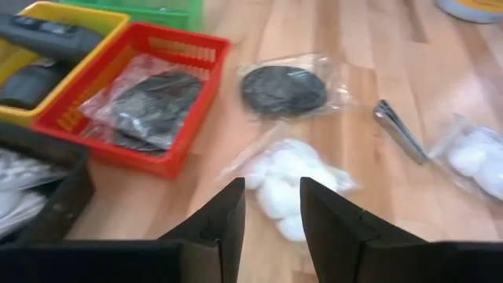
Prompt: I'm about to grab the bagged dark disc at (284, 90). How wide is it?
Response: Around 0.099 metres.

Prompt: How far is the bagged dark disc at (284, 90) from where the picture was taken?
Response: Around 0.290 metres.

